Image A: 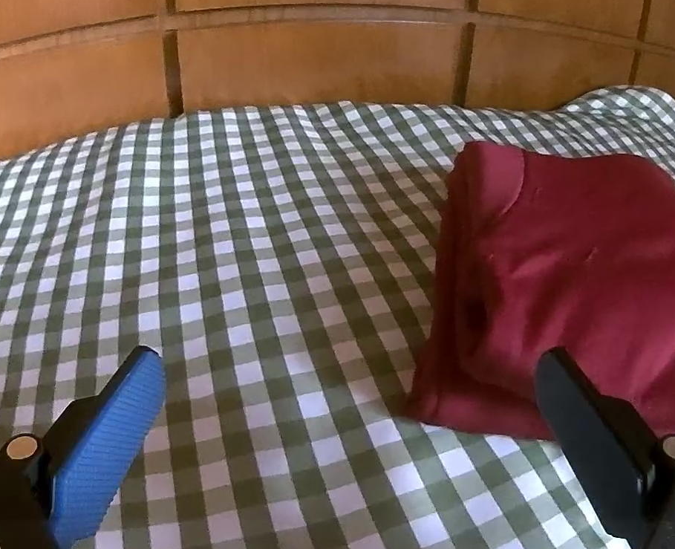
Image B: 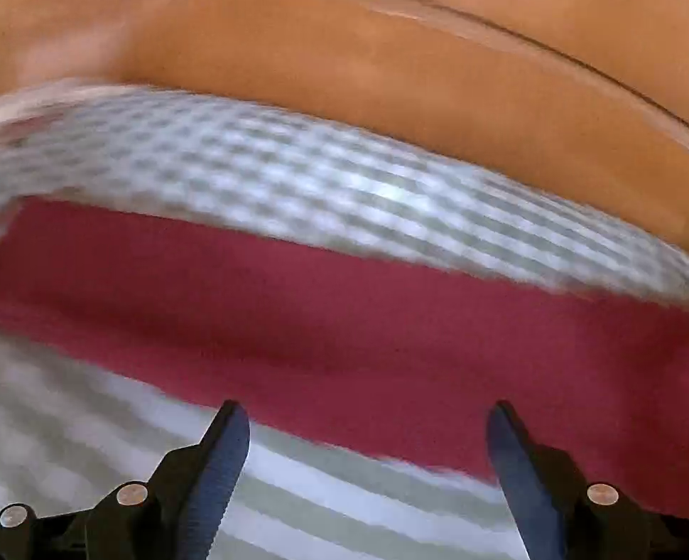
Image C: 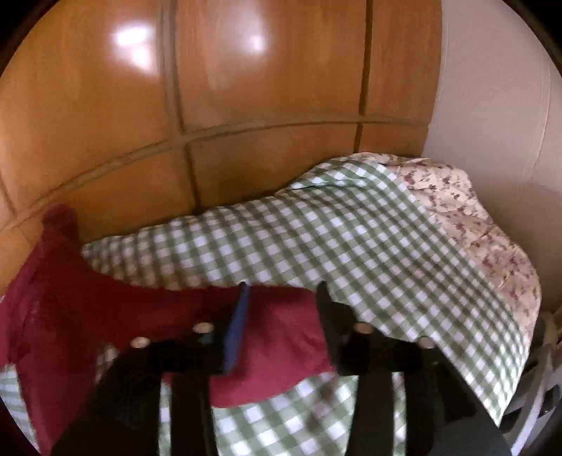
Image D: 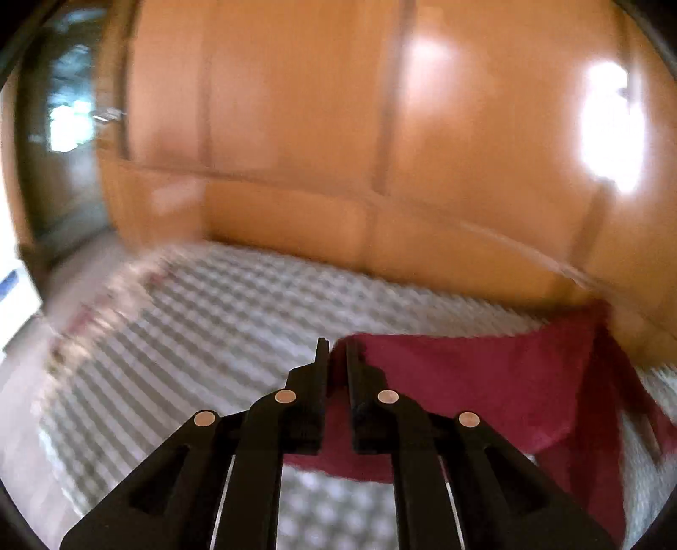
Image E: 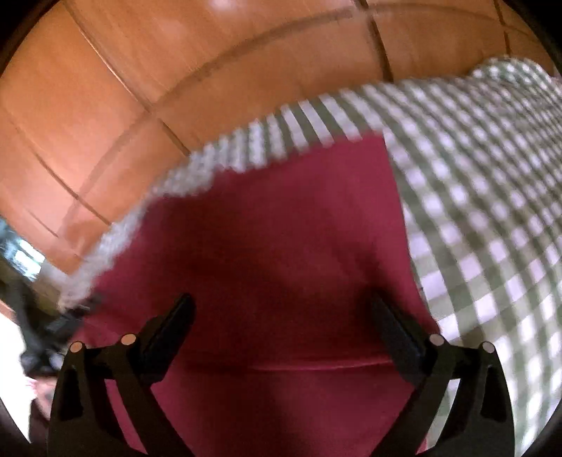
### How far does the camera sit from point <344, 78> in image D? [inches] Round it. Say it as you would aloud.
thirteen inches

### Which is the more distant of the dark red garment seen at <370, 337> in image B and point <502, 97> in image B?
point <502, 97> in image B

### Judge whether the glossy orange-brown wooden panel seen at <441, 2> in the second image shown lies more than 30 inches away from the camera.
no

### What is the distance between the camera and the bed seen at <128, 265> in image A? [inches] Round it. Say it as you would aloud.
thirteen inches

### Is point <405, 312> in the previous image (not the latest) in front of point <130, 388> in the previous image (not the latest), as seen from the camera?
no

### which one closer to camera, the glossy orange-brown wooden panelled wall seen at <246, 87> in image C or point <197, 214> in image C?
the glossy orange-brown wooden panelled wall seen at <246, 87> in image C

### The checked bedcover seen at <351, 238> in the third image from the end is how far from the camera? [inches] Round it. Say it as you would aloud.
twelve inches

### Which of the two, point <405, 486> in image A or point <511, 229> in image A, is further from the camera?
point <511, 229> in image A

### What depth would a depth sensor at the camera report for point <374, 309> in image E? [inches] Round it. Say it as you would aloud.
four inches

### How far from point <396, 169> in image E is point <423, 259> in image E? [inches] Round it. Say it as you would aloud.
three inches

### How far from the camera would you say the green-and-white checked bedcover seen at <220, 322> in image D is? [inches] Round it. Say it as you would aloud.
thirteen inches

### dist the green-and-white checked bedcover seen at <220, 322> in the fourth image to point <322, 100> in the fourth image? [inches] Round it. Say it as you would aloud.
fifteen inches

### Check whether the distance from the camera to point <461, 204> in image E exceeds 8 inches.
no

